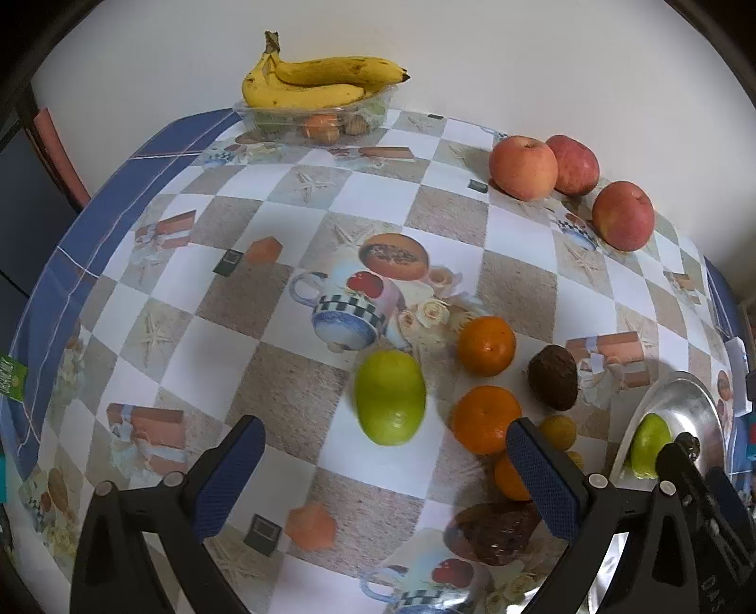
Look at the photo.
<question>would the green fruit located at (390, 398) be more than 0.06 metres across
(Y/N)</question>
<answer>N</answer>
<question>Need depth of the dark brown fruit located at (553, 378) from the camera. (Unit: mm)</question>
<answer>About 153 millimetres</answer>
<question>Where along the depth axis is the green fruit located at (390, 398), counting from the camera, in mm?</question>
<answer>About 140 millimetres</answer>
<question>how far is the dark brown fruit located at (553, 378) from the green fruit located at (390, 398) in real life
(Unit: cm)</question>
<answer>About 10.1 centimetres</answer>
